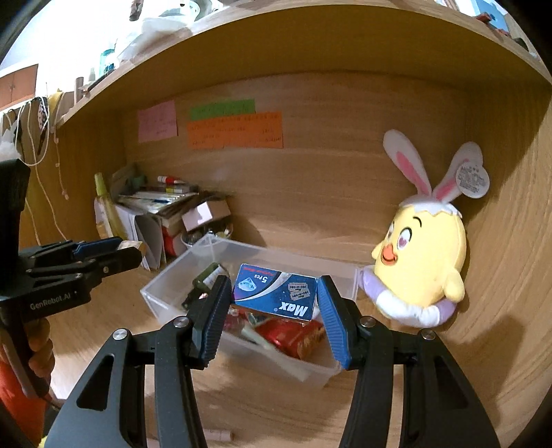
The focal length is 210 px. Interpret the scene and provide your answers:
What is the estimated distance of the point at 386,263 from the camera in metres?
0.252

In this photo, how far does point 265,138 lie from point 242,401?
0.395 meters

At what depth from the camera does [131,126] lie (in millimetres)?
434

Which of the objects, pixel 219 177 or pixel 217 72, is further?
pixel 219 177

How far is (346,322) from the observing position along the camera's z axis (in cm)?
7.5

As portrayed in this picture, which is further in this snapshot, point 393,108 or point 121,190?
point 121,190

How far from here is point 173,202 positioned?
36.5 cm

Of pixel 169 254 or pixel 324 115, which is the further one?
pixel 169 254

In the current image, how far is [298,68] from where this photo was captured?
0.827 feet

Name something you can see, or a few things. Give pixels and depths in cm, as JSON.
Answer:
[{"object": "dark green tube", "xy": [206, 277], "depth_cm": 30.6}]

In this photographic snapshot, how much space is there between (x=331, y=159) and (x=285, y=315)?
28.9 cm

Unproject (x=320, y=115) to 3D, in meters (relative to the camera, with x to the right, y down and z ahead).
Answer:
(0.078, -0.181, 0.300)

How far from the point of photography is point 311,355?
235mm

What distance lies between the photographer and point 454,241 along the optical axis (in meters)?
0.179

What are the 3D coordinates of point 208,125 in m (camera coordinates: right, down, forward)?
(-0.125, -0.202, 0.373)

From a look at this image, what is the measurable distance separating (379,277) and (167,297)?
30.3cm

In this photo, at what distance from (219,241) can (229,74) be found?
0.284m

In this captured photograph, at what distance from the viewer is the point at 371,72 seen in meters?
0.234
